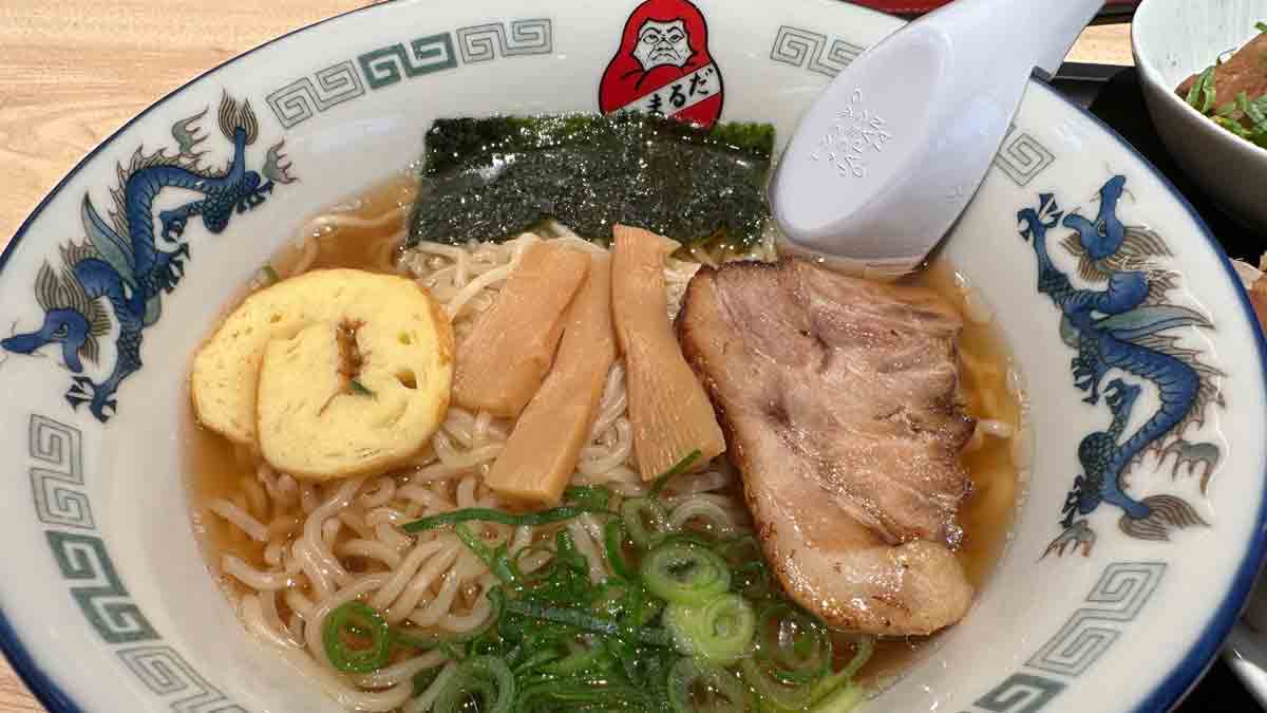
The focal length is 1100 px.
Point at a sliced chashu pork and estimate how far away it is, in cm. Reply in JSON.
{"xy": [840, 435], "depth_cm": 24.0}
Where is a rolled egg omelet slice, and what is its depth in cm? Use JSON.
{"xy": [318, 371], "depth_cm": 23.4}
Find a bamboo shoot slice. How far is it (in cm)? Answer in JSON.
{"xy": [658, 359], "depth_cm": 25.1}
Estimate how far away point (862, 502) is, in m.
0.230
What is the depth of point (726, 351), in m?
0.249
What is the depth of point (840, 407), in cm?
24.4
